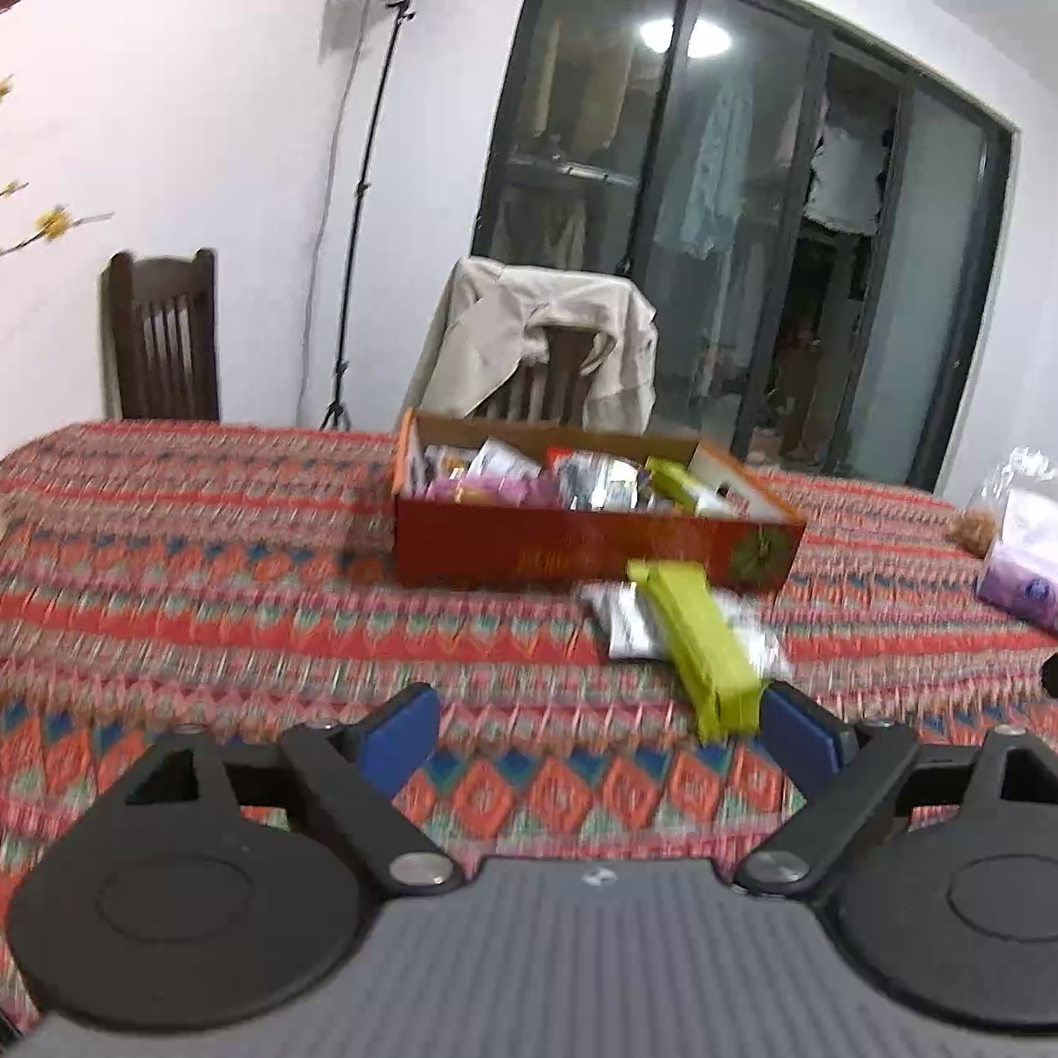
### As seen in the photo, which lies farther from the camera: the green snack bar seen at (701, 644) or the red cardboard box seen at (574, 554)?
The red cardboard box.

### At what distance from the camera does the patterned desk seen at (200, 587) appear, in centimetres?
34.2 cm.

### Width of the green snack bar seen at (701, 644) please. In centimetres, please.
4.4 cm.

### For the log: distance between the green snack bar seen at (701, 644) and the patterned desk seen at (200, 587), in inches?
12.9 in.

